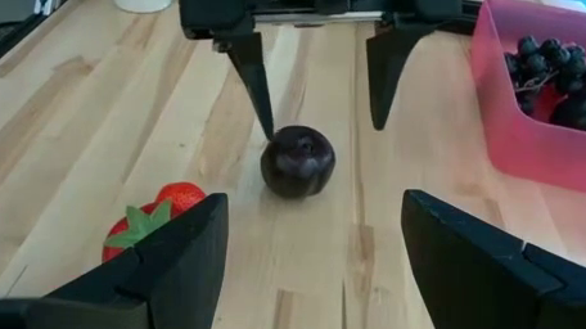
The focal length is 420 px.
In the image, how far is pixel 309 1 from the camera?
0.271 meters

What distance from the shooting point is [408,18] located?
28.3 cm

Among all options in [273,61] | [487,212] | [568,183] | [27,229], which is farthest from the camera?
[273,61]

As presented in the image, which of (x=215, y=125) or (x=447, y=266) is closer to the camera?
(x=447, y=266)

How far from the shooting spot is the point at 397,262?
0.310 meters

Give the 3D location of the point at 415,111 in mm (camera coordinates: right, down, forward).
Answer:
(128, -56, 439)

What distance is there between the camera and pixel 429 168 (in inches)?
15.01

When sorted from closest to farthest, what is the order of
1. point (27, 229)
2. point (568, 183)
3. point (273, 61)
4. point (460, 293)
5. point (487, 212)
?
point (460, 293), point (27, 229), point (487, 212), point (568, 183), point (273, 61)

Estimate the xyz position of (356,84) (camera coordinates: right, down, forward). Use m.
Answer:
(0.070, -0.089, 0.462)

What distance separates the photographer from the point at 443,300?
8.8 cm

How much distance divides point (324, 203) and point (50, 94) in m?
0.280

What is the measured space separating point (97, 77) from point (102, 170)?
0.131 m

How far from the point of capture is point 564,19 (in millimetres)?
510

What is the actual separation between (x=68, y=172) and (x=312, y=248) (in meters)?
0.202

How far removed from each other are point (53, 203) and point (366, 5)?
0.881 feet

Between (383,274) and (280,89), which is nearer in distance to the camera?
(383,274)

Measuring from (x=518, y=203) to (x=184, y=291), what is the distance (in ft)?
1.176

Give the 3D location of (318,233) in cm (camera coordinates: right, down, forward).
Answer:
(1.9, 5.1, 31.9)

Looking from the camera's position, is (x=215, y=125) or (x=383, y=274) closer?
(x=383, y=274)

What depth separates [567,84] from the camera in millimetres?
401

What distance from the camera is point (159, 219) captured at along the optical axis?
0.240 m

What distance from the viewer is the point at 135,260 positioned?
0.231ft

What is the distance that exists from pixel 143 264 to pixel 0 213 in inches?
11.59
